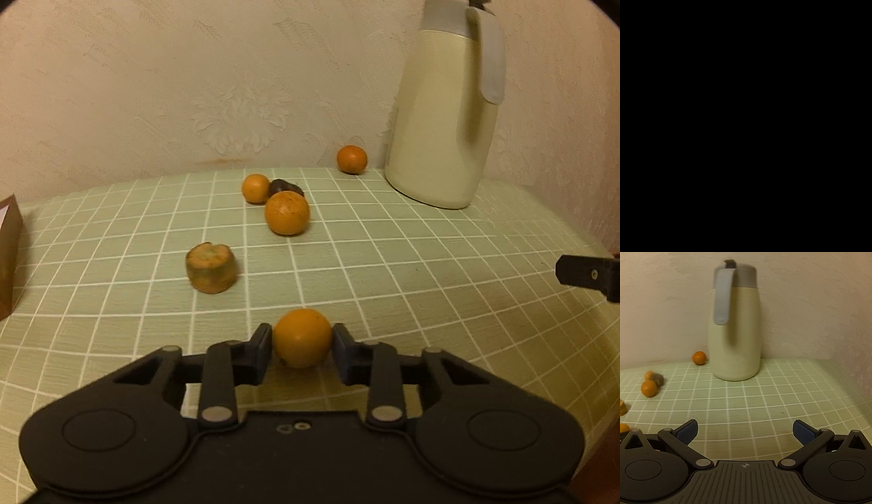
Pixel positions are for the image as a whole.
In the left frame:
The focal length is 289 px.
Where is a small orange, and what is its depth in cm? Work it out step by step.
Position in the image: (302, 338)
Opposite edges: (302, 308), (302, 369)
Span in the image = 369 - 308 = 61 px
True span ≈ 3.1 cm
Depth = focal length · true span / span in the image = 289 · 3.1 / 61 = 14.7 cm
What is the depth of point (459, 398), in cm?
6.2
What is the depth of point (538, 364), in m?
0.155
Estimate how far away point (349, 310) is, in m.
0.194
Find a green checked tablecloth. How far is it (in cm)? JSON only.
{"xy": [426, 271], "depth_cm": 23.2}
